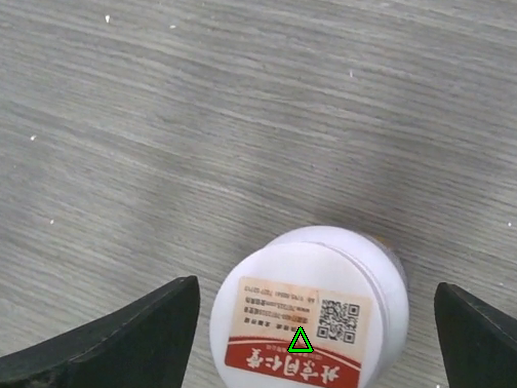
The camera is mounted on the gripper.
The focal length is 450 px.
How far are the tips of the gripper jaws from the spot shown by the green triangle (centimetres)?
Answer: 5.5 centimetres
